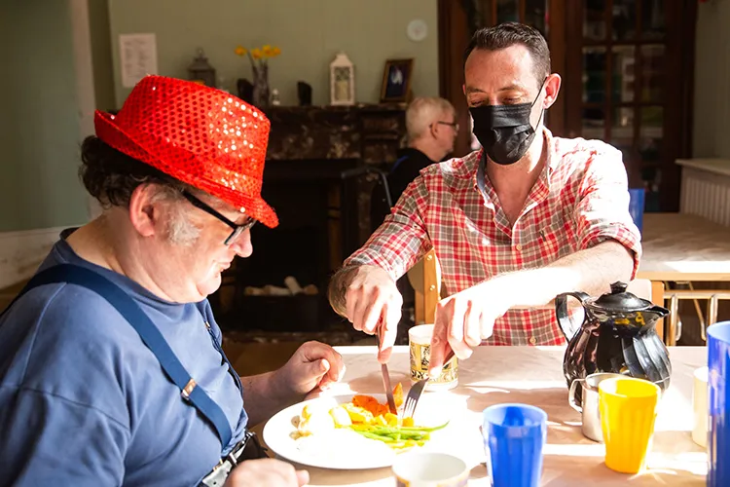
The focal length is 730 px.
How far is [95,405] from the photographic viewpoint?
86 centimetres

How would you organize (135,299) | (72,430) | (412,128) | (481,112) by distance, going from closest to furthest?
(72,430), (135,299), (481,112), (412,128)

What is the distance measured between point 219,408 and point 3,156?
176 inches

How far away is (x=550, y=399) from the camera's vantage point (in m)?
1.28

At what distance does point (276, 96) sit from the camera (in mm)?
4625

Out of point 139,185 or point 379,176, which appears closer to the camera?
point 139,185

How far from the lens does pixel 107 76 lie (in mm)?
4988

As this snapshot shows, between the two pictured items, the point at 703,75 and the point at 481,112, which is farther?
the point at 703,75

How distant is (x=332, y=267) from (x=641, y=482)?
12.5 ft

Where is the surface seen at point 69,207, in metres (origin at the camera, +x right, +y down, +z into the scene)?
(-2.12, -0.26, 5.23)

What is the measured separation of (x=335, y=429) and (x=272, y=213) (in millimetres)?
362

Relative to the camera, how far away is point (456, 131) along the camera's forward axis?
13.0 ft

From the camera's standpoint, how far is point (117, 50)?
4.79 m

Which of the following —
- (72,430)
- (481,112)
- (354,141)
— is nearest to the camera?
(72,430)

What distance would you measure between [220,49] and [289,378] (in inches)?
146

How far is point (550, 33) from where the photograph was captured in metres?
4.46

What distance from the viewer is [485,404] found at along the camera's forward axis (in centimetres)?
126

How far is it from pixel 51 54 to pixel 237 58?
1367 mm

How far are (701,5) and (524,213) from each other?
325 cm

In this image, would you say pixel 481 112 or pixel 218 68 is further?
pixel 218 68

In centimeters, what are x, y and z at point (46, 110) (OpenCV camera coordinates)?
(-221, -92, 504)

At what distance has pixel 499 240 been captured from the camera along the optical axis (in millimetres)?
1843

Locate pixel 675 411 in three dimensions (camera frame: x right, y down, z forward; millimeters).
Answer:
(515, 278, 1204)
